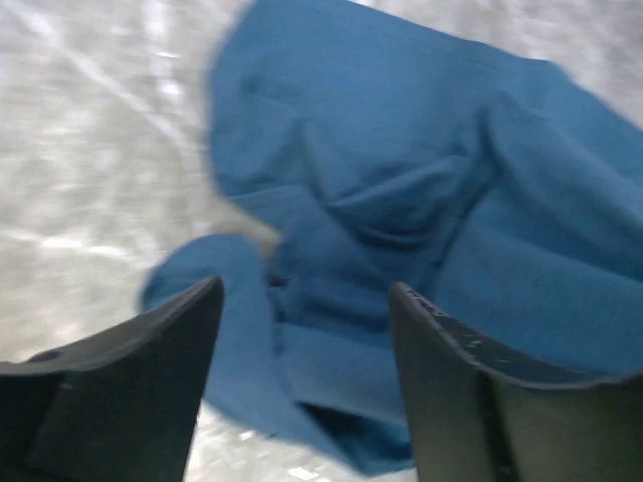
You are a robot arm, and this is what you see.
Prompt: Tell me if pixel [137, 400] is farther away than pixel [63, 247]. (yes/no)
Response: No.

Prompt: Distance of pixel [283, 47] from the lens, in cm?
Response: Around 33.3cm.

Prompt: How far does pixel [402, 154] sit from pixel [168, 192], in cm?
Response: Around 19.5cm.

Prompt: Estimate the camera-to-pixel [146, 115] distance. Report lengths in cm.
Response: Around 32.0cm.

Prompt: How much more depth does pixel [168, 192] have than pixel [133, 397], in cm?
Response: Around 23.4cm.

